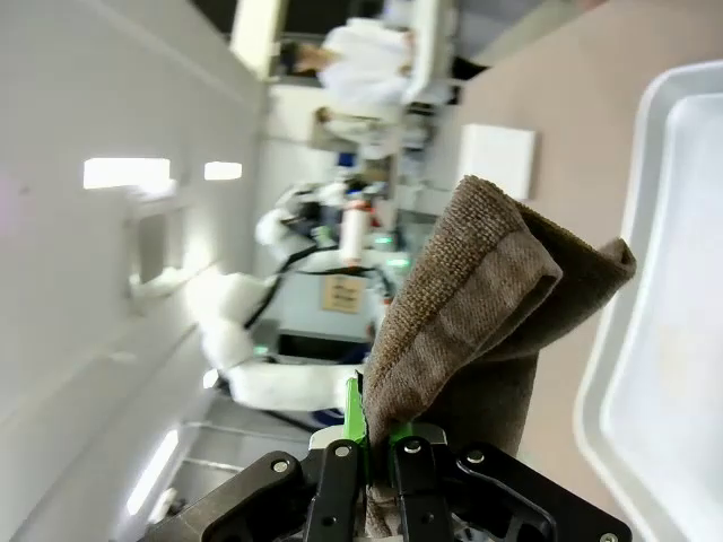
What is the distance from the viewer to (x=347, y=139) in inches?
204.58

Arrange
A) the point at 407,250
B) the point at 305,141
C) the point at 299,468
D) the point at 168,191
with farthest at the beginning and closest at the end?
1. the point at 305,141
2. the point at 168,191
3. the point at 407,250
4. the point at 299,468

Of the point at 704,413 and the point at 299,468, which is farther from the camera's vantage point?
the point at 704,413

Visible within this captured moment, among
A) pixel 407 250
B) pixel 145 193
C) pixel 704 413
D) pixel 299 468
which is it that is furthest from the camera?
pixel 145 193

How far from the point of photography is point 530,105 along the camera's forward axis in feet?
1.905

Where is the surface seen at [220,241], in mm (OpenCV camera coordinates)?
(-1518, -411, 4302)

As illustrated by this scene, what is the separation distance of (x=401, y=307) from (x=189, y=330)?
3.950 meters

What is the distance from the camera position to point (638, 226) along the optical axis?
1.005 ft

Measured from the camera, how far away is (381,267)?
8.019 feet

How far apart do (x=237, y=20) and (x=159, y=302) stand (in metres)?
3.848

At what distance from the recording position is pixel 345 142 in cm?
525.4

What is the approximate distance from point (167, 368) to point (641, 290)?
3583 millimetres

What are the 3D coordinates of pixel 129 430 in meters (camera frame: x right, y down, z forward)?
(-1.723, 1.130, 2.599)

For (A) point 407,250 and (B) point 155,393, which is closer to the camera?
(A) point 407,250

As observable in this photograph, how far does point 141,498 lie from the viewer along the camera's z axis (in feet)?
8.834

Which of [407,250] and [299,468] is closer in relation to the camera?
[299,468]

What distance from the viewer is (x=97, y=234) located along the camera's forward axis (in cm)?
214.8

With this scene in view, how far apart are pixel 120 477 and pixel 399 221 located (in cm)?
269.1

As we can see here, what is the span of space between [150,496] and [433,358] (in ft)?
12.352

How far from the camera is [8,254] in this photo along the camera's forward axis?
1405 millimetres

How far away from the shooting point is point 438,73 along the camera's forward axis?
1611 mm

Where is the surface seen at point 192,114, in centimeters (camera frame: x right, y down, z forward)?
(-144.6, -141.3, 316.2)

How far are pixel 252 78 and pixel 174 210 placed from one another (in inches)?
92.72
